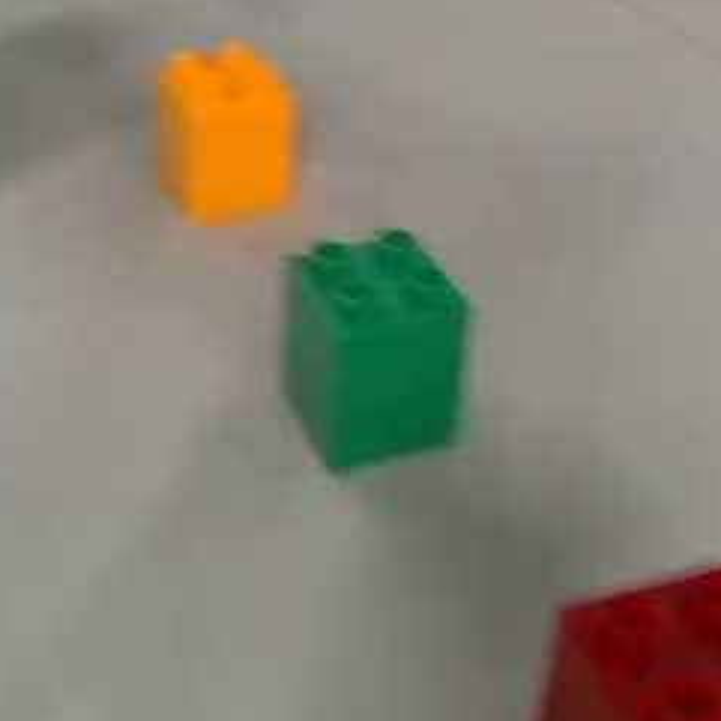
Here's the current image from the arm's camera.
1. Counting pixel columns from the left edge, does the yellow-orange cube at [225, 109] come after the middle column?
No
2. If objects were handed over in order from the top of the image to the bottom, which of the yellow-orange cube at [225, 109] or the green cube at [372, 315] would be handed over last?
The green cube
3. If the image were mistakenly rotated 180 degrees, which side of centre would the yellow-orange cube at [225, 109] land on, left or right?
Right
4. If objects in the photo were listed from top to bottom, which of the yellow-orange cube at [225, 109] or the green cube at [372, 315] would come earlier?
The yellow-orange cube
